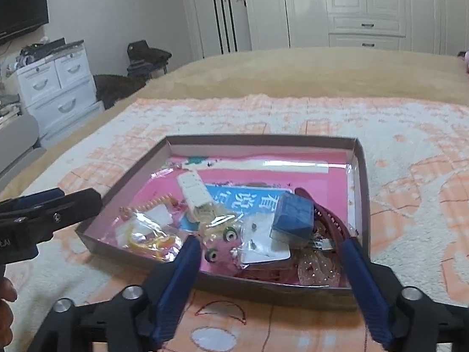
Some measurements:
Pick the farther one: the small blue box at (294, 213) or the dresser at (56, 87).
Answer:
Probably the dresser.
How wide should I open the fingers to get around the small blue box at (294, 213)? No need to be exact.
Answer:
3 centimetres or so.
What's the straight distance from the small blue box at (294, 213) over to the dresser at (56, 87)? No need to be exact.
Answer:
My estimate is 164 centimetres.
